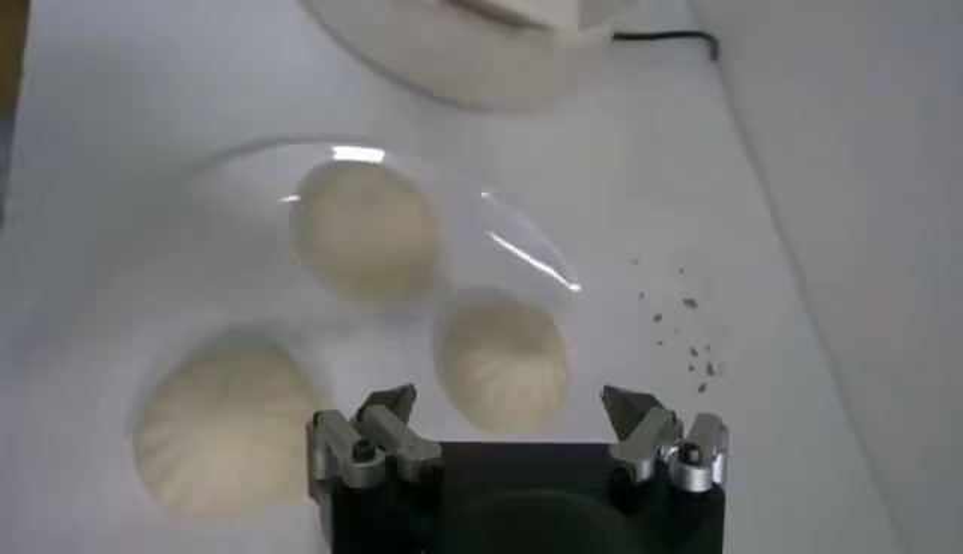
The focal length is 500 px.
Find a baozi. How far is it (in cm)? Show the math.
Position in the image: (504, 359)
Opposite edges: (501, 292), (501, 432)
Apparent size = 432 − 292 = 140 px
Actual size ≈ 9.1 cm
Depth = focal length × actual size / apparent size = 500 × 9.1 / 140 = 32.5 cm
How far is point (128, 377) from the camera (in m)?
0.24
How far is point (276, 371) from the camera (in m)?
0.24
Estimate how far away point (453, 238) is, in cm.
33.6
